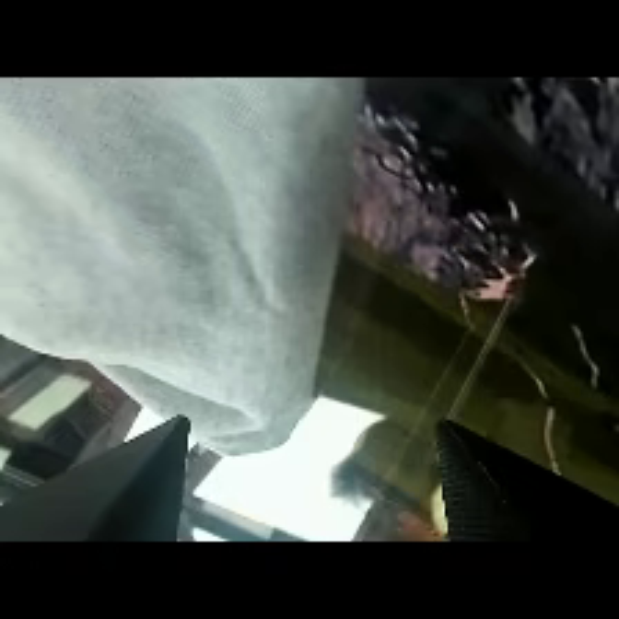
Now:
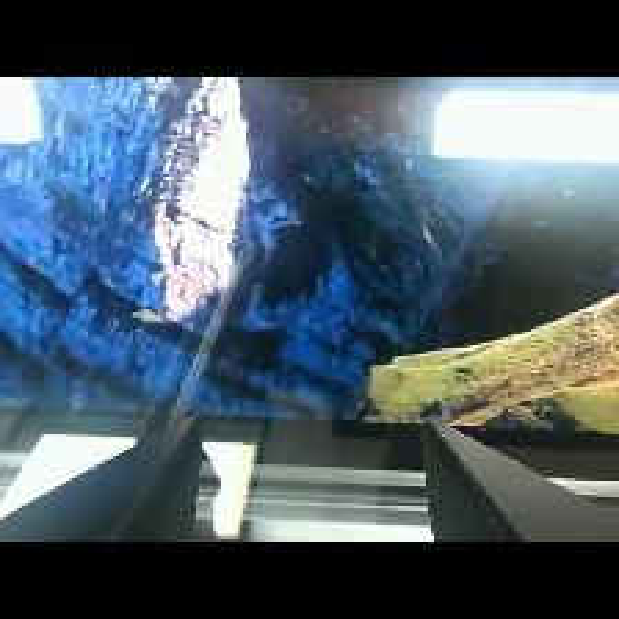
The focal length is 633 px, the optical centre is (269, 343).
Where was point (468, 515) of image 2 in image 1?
on the gripper
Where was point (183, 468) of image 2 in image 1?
on the gripper
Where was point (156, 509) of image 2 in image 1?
on the gripper
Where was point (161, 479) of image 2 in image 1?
on the gripper
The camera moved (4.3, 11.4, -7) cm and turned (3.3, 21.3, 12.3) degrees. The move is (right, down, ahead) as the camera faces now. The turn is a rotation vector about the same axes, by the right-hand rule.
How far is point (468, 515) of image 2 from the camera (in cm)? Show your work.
Match in image 1: it moves with the camera, so can't triangulate
Depth ≈ 13.4 cm
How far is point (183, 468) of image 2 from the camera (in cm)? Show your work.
Match in image 1: it moves with the camera, so can't triangulate
Depth ≈ 15.0 cm
